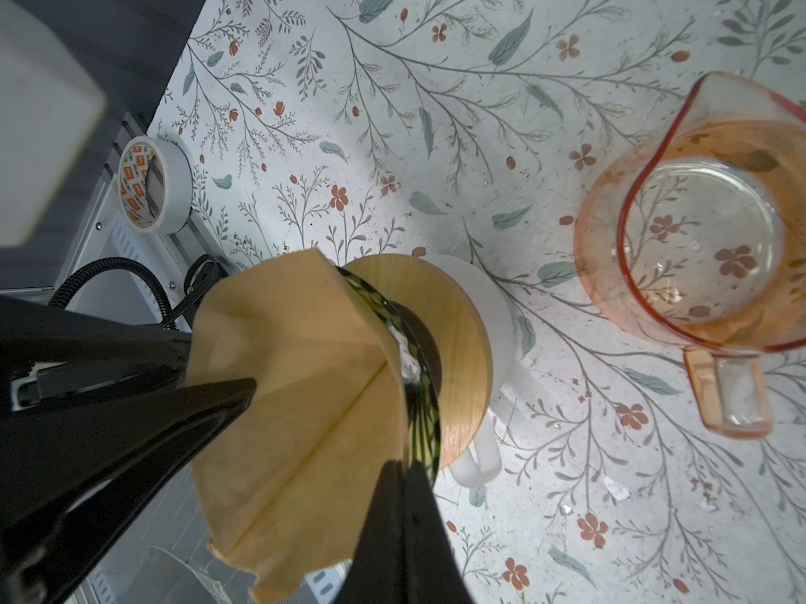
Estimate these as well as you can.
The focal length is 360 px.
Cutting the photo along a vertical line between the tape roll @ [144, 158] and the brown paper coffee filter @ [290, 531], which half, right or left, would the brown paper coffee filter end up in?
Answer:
Right
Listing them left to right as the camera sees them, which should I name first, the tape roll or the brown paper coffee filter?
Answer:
The tape roll
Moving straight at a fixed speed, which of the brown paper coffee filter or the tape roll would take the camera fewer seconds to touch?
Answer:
The brown paper coffee filter
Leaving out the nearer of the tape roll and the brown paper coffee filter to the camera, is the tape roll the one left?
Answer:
Yes
